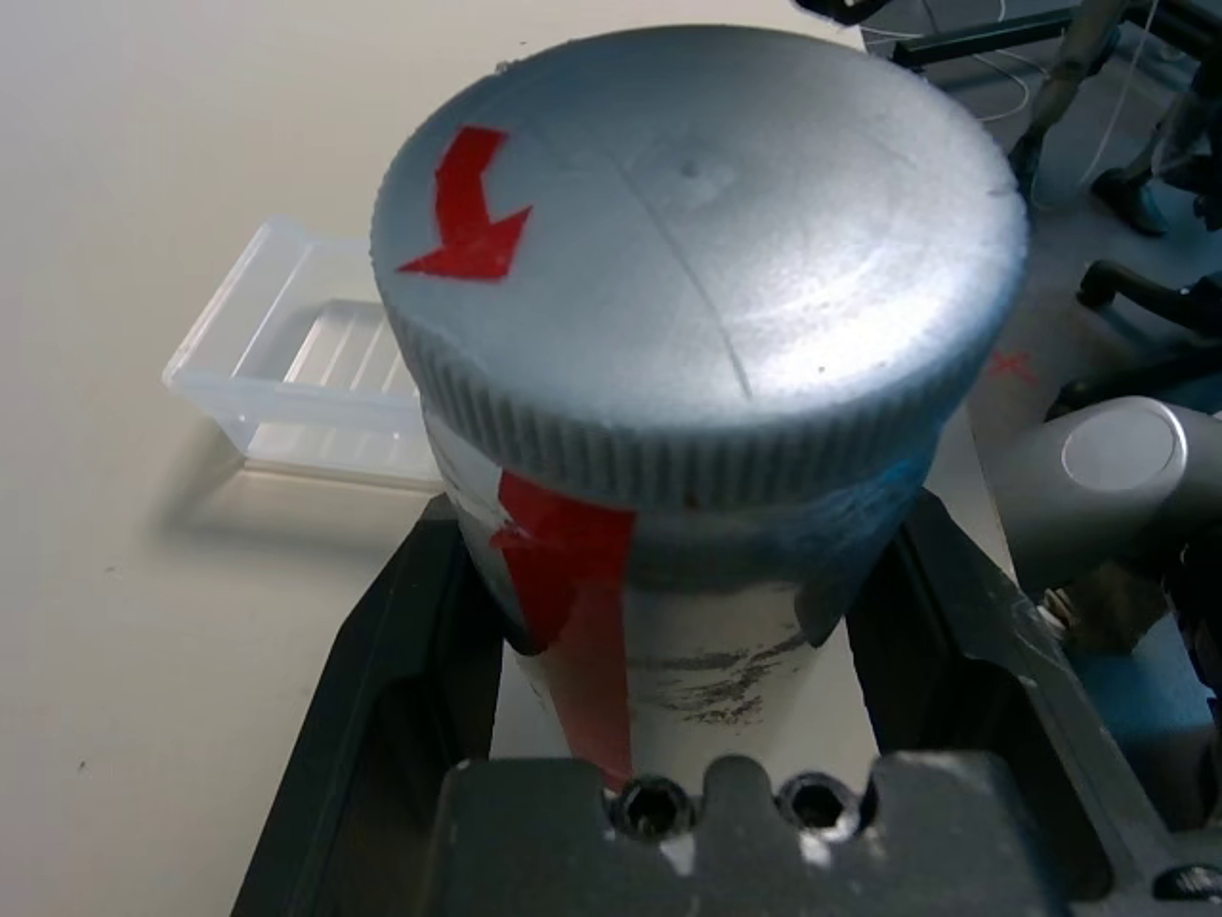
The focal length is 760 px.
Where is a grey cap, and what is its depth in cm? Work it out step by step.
Pixel: (701, 266)
Edges: (375, 267), (1020, 267)
Size in pixels = 1020 - 375 = 645 px
Actual size ≈ 5.4 cm
Depth = focal length · actual size / size in pixels = 760 · 5.4 / 645 = 6.4 cm
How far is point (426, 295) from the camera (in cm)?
6.2
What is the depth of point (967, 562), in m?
0.090
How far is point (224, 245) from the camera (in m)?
0.347
